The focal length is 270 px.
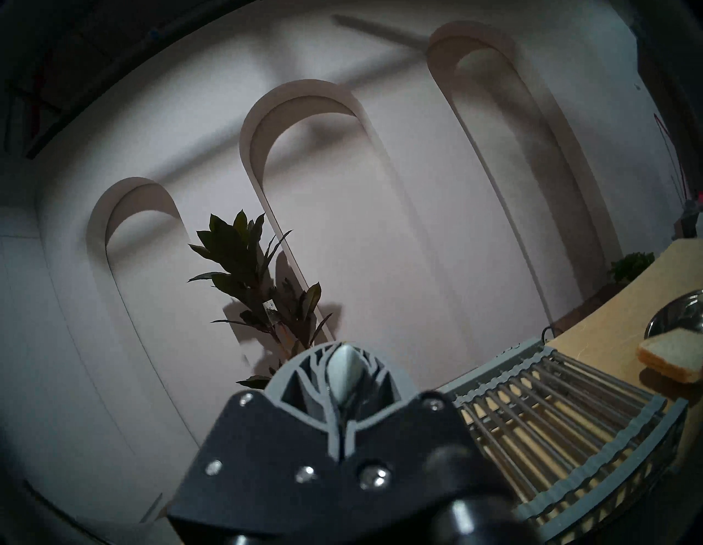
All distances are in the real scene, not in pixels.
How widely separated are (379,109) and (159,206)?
1.607m

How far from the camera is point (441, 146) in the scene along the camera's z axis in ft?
5.041

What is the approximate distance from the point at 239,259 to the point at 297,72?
1.221 metres

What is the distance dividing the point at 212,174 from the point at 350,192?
0.858 m

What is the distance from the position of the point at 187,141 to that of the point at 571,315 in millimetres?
2845

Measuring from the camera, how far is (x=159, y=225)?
1732 millimetres

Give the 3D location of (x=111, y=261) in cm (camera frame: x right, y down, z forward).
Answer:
(-173.7, -7.1, 174.8)

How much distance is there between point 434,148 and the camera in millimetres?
1538

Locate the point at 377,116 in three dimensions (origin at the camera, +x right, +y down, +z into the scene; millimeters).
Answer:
(188, -925, 1534)

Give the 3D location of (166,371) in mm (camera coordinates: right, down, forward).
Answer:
(-1297, 725, 1770)

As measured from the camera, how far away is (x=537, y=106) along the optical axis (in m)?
1.700

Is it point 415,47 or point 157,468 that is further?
point 157,468

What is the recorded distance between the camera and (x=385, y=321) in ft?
5.754

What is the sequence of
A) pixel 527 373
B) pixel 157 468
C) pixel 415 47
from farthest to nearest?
pixel 157 468
pixel 415 47
pixel 527 373

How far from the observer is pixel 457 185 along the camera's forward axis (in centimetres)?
154.4

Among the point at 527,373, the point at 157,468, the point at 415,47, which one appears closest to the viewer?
the point at 527,373

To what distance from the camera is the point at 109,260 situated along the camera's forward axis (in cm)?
174.7

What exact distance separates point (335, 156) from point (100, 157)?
5.461ft

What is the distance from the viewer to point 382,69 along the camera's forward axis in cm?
152.6

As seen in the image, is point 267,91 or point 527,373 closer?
point 527,373

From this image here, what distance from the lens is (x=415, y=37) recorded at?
4.979 feet

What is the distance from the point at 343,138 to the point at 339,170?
221 mm

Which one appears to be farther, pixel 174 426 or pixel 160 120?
pixel 174 426
